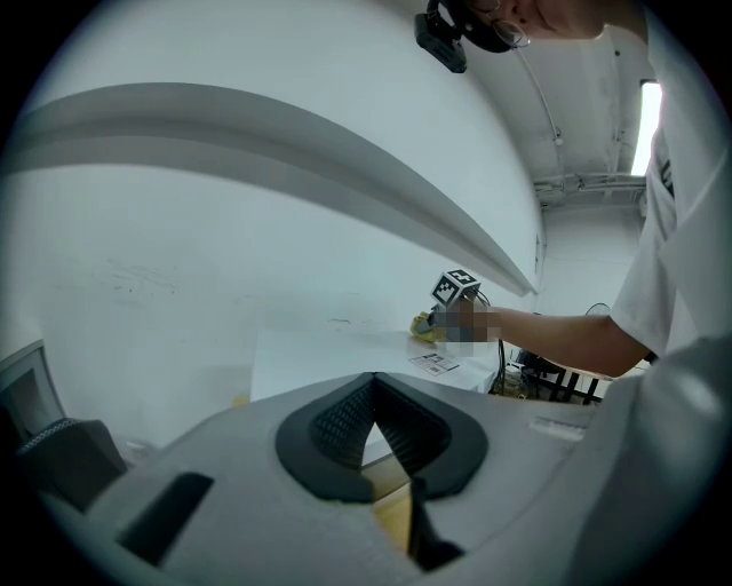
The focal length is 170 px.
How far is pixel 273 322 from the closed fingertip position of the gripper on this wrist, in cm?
44.8

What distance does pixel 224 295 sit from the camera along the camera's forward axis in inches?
14.96

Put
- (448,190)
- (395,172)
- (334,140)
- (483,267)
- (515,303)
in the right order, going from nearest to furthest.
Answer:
(334,140)
(395,172)
(448,190)
(483,267)
(515,303)

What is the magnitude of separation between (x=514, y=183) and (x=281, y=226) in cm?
176.9

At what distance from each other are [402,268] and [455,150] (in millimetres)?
571

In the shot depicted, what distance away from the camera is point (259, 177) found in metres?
0.385

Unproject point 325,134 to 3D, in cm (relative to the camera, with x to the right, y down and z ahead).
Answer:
(-11.4, -41.7, 35.5)

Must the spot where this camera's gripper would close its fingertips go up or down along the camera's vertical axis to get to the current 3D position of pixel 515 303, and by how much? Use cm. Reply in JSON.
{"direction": "down", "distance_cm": 9.2}

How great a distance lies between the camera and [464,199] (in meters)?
0.615

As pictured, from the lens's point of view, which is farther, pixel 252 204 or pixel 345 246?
pixel 345 246

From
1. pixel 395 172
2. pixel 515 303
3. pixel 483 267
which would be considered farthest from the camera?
pixel 515 303

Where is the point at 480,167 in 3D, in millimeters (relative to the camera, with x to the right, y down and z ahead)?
(592, -654, 695)

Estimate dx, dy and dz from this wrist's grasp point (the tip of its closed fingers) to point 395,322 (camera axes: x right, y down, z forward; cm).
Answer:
(10.4, 7.3, 59.6)

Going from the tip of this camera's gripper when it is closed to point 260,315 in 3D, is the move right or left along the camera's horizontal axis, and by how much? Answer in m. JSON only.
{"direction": "left", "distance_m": 0.311}

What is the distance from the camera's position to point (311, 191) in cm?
47.0

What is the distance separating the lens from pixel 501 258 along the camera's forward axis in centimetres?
105.3

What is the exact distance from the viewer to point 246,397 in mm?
417

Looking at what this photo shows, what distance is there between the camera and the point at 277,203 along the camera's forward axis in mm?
425

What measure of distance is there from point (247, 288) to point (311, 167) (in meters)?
0.411

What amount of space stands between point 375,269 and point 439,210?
0.388 meters

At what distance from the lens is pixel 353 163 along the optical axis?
1.544 feet

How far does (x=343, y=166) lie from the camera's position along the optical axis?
1.610 feet

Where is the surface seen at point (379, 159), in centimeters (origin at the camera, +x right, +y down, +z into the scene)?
(3.2, -39.3, 43.8)

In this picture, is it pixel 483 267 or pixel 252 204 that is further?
pixel 483 267

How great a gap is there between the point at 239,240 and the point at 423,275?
2.322ft

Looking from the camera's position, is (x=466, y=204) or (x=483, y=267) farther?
(x=483, y=267)

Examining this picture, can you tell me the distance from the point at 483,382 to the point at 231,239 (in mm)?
651
